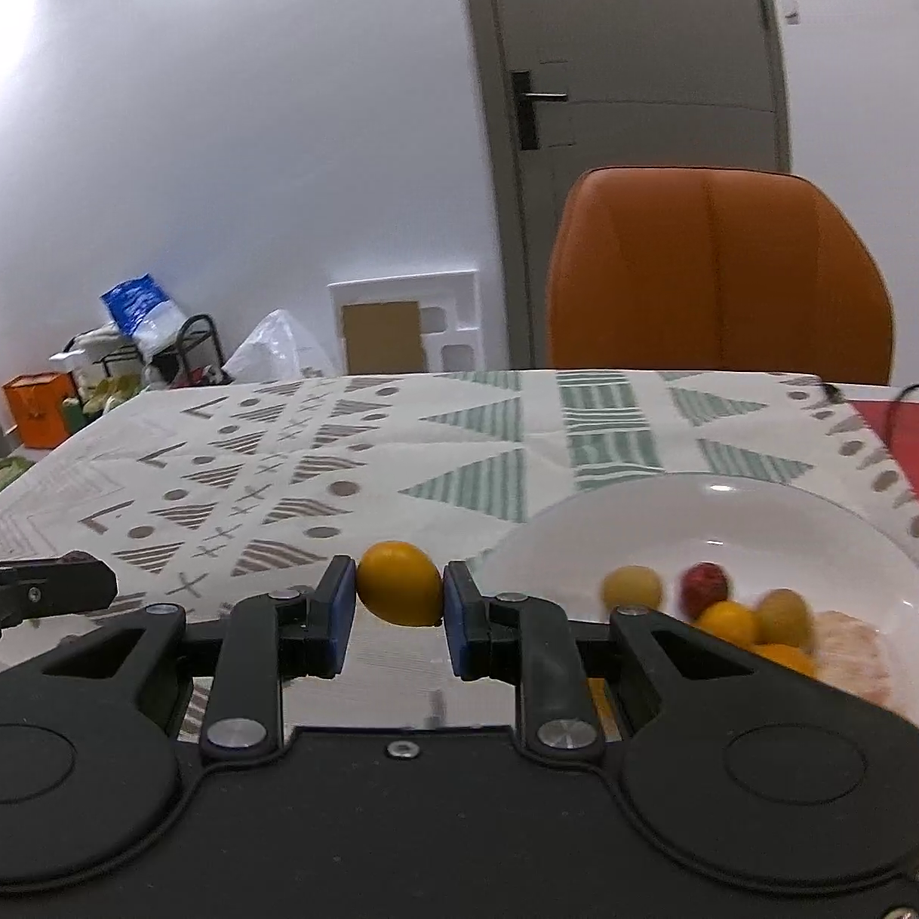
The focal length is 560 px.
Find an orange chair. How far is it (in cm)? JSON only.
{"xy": [719, 278], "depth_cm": 61.7}
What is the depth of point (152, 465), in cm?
41.8
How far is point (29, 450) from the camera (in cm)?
232.7
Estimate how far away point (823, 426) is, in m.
0.308
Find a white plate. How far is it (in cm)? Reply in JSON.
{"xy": [840, 533], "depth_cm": 19.2}
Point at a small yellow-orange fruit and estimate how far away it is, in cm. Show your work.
Location: (398, 593)
Edge pixels: (399, 542), (399, 625)
Size in the image = 625 - 542 = 83 px
Physical size: about 2.0 cm
Distance from the camera = focal length * physical size / size in the image = 560 * 2.0 / 83 = 13.5 cm
